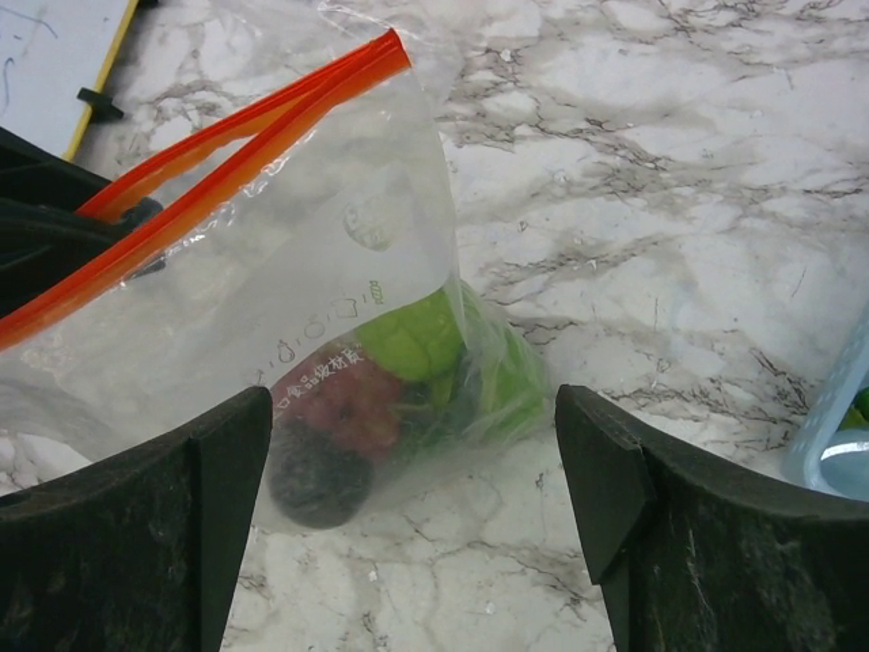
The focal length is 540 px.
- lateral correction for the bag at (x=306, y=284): 4.1 centimetres left
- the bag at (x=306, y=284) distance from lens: 20.0 centimetres
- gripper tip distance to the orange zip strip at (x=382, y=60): 10.0 centimetres
